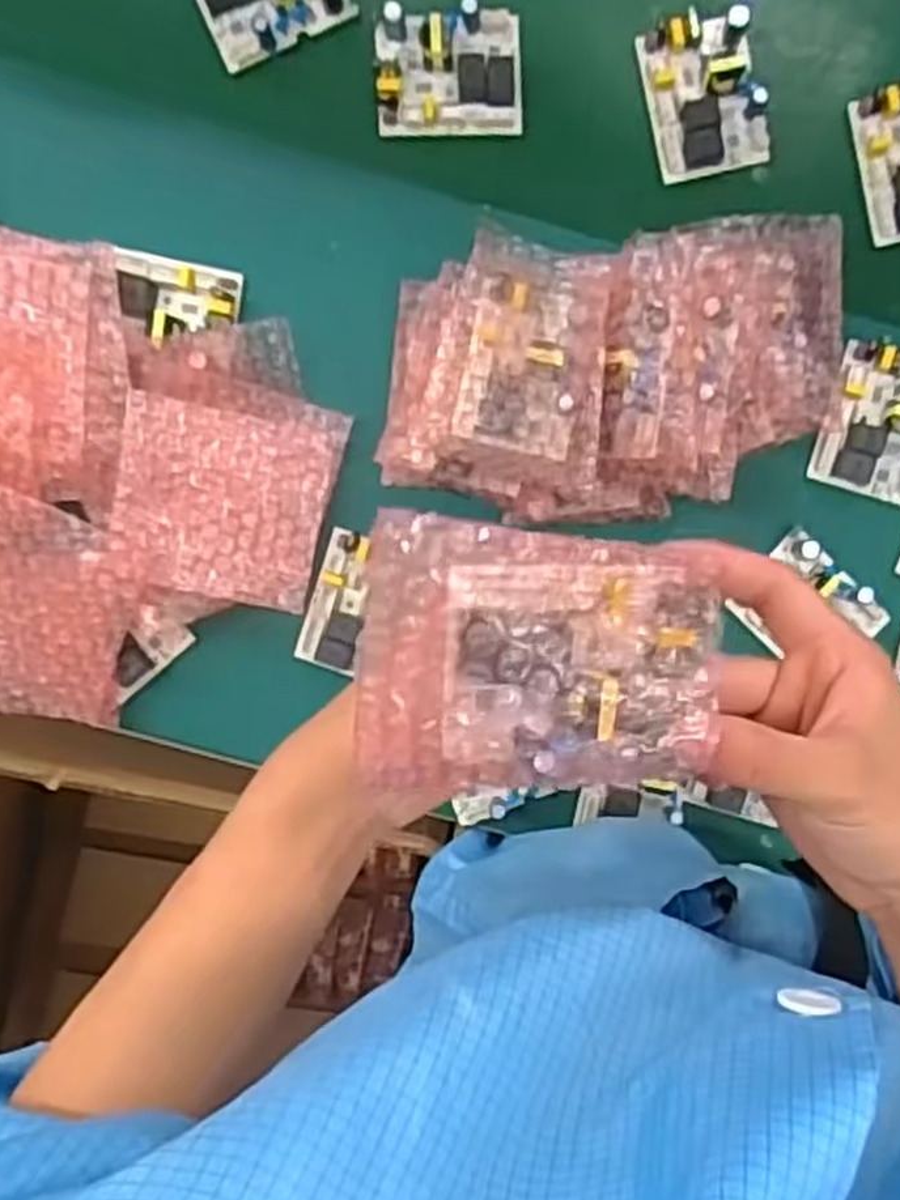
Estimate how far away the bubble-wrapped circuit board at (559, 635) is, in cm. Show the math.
Endpoints: (357, 651), (717, 651)
Real size: about 11.2 cm
Size in pixels = 717 - 357 = 360 px
Focal length: about 1020 px
Depth = focal length * real size / size in pixels = 1020 * 11.2 / 360 = 31.7 cm
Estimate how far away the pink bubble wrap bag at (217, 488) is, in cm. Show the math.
Endpoints: (113, 500), (330, 500)
Real size: about 12.3 cm
Size in pixels = 330 - 113 = 217 px
Depth = focal length * real size / size in pixels = 1020 * 12.3 / 217 = 57.8 cm
